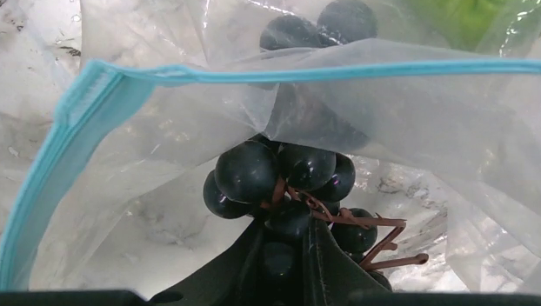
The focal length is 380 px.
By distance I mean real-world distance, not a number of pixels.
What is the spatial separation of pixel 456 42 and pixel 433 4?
0.066ft

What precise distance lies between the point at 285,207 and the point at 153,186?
82 mm

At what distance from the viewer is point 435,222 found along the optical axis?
20.0cm

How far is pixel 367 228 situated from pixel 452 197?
78 millimetres

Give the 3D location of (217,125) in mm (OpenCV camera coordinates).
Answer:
(-22, -11, 163)

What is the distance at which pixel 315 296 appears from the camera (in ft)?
0.234

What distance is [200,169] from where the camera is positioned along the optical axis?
7.13 inches

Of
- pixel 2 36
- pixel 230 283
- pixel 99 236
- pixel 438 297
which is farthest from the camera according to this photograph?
pixel 99 236

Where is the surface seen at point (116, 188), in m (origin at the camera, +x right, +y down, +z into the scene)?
(-0.071, 0.017, 0.181)

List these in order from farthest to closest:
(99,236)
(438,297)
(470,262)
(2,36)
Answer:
1. (470,262)
2. (99,236)
3. (2,36)
4. (438,297)

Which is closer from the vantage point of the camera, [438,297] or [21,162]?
[438,297]

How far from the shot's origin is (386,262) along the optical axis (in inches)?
7.46

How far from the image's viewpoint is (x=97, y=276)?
0.197 metres

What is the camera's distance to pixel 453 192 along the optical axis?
194 millimetres

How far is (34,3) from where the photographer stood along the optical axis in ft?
0.509

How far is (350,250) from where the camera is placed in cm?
14.3

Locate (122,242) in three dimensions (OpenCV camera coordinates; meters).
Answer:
(-0.073, 0.044, 0.191)

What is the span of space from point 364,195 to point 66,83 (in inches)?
5.69

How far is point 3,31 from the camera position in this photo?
0.517 feet

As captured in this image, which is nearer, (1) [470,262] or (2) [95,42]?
(2) [95,42]

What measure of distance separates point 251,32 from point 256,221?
79mm

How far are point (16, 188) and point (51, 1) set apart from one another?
0.273 feet

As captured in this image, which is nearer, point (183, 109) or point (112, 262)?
point (183, 109)
